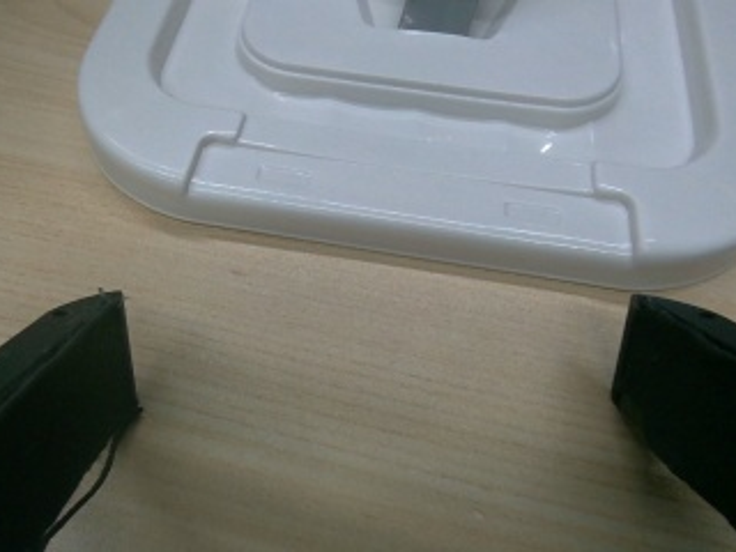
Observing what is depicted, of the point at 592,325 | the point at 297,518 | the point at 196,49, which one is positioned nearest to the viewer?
the point at 297,518

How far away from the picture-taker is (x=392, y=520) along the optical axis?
0.087 m

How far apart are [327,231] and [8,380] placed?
0.065 m

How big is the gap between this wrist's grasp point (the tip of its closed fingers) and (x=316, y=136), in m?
0.040

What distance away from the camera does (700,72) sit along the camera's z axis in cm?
13.0

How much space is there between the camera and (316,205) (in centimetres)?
10.4

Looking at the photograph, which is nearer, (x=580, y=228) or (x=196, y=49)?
(x=580, y=228)

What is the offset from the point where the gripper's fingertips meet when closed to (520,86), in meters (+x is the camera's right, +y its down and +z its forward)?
(0.037, -0.052, 0.009)

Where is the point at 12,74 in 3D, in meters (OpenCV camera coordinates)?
(-0.098, -0.056, 0.130)

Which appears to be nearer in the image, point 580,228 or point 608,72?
point 580,228

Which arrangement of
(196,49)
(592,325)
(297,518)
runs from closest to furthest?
(297,518)
(592,325)
(196,49)

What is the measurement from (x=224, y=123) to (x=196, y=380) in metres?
0.056

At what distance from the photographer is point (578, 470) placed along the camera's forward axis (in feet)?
0.306

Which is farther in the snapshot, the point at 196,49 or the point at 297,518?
the point at 196,49

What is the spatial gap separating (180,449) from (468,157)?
0.086 meters

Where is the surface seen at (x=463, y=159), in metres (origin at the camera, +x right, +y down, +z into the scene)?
(0.021, -0.026, 0.114)

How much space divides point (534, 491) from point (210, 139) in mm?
95

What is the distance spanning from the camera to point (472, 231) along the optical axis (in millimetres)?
104

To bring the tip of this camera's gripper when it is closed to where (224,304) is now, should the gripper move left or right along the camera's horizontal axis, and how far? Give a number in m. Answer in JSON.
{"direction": "left", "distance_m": 0.030}

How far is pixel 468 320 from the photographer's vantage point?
0.105 meters

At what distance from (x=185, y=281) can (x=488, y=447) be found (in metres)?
0.069

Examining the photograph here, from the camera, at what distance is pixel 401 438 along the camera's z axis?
93 millimetres

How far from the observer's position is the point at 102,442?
0.071 meters

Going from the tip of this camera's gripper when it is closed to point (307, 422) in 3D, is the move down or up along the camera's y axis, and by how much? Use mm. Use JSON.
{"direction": "down", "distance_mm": 21}

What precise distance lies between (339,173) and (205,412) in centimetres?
5.6

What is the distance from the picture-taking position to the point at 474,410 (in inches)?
3.82

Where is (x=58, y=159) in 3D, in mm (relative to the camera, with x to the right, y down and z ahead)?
(-77, -29, 117)
